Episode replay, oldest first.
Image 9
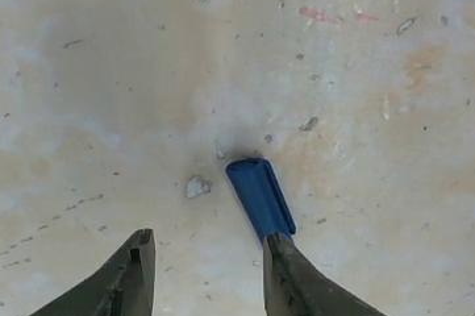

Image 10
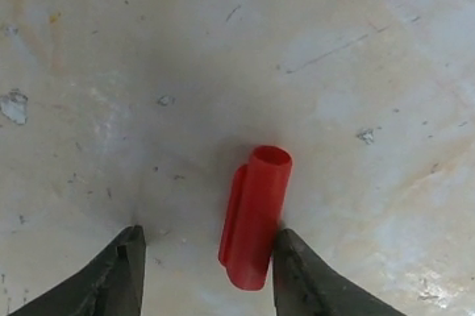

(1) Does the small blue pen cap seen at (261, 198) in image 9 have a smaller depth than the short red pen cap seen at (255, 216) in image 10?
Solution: No
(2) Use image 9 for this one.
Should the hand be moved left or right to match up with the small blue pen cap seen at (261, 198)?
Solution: Right
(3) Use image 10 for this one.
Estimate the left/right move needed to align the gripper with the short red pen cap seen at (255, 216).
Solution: Right: 0.5 inches
